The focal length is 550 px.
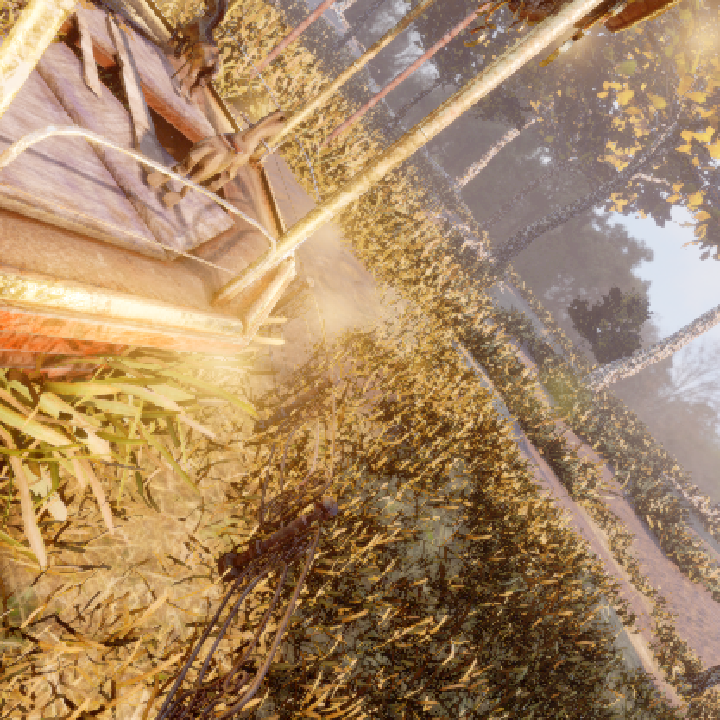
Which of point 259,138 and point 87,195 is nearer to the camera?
point 87,195

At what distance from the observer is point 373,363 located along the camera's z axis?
8.30m

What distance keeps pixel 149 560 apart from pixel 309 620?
1890 mm

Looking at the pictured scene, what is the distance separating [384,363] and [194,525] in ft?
14.1

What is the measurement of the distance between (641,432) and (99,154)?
4070 cm

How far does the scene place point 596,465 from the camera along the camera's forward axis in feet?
64.3

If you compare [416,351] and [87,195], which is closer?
[87,195]

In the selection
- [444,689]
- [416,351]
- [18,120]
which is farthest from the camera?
[416,351]

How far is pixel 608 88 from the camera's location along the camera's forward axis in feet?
155

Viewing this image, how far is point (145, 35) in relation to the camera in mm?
6472

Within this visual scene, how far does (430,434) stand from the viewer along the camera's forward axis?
7943 mm

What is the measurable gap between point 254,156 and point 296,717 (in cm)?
578

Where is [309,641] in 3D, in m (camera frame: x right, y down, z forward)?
(-0.43, 2.38, 4.71)

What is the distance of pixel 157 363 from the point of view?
4.21m

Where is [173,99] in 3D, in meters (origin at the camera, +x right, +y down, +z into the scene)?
(-2.01, -2.80, 5.79)

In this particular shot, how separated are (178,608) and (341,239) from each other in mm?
8222

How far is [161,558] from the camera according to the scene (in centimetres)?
433

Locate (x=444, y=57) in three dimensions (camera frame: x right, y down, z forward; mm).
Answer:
(5922, -21449, 39115)

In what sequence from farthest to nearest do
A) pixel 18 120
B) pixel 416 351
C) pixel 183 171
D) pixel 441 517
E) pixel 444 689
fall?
pixel 416 351 > pixel 441 517 > pixel 444 689 > pixel 183 171 > pixel 18 120

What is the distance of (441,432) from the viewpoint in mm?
8544

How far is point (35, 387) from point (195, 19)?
5001 millimetres

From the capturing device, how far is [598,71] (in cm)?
4660

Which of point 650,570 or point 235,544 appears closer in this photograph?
point 235,544
